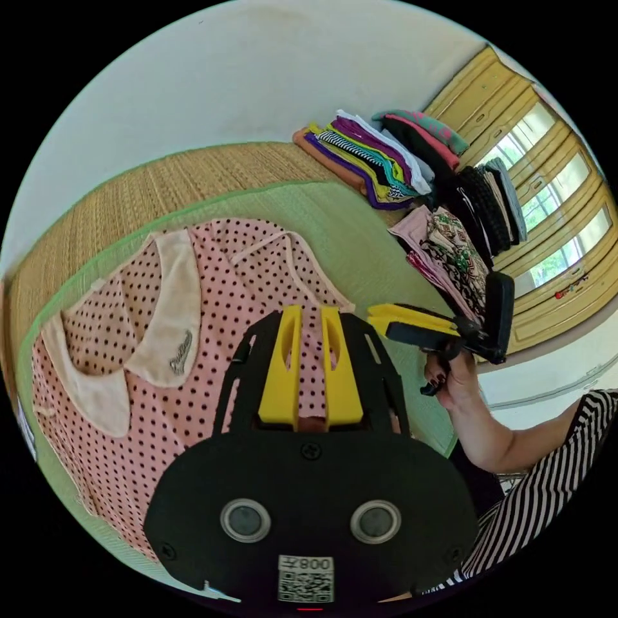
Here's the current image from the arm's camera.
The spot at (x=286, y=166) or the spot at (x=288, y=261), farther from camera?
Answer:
the spot at (x=286, y=166)
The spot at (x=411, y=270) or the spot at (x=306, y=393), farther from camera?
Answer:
the spot at (x=411, y=270)
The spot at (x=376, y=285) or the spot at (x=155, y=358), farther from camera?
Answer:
the spot at (x=376, y=285)
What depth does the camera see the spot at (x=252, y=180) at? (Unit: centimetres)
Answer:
approx. 37.6 centimeters
